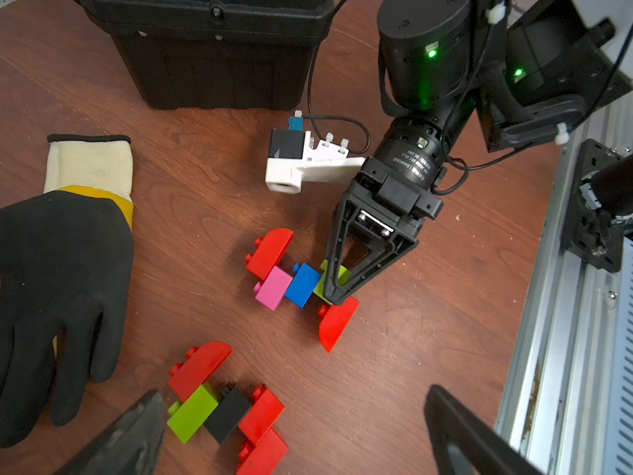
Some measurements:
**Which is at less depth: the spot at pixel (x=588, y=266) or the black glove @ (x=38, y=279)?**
black glove @ (x=38, y=279)

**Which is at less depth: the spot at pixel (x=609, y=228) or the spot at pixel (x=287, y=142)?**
spot at pixel (x=287, y=142)

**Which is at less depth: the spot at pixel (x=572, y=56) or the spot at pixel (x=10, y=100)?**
spot at pixel (x=572, y=56)

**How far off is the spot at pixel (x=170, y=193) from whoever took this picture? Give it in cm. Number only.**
27.0

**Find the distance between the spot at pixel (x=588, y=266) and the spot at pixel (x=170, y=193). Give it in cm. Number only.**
50.8

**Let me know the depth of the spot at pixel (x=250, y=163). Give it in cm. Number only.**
30.4

